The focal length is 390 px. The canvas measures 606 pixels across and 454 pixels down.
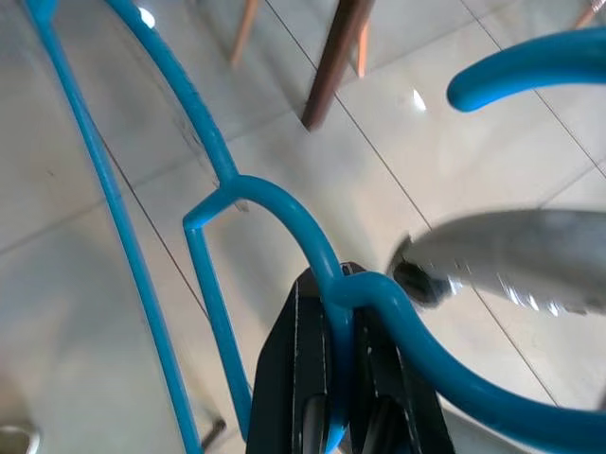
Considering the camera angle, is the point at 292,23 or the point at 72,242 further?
the point at 292,23

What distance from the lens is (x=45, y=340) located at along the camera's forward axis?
0.80 m

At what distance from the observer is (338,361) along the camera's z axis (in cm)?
7.7

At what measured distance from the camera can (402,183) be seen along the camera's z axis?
3.359ft

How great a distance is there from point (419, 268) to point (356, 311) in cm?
40.9

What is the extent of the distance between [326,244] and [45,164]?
3.180ft

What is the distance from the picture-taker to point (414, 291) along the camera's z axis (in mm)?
494

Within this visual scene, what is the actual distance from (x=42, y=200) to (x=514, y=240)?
35.70 inches

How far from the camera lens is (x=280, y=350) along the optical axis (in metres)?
0.07

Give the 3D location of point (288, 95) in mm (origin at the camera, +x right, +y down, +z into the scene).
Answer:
(-52, -342, 1011)

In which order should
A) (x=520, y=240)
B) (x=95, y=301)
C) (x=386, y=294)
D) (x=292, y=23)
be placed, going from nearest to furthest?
1. (x=386, y=294)
2. (x=520, y=240)
3. (x=95, y=301)
4. (x=292, y=23)

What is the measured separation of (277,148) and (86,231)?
0.47 meters

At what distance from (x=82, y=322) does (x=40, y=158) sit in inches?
14.67

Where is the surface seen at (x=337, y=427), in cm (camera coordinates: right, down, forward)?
(0.6, 4.0, 7.6)

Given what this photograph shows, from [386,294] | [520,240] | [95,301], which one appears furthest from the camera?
[95,301]

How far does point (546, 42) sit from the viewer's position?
0.08 m

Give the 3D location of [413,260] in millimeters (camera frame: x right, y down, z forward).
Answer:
(128, 42, 472)

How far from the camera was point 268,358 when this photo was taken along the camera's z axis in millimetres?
74

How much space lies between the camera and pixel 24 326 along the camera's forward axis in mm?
800

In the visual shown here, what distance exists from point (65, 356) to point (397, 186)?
856 mm

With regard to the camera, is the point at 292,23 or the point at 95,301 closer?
the point at 95,301

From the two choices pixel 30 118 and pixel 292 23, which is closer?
pixel 30 118

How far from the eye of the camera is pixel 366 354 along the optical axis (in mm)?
71
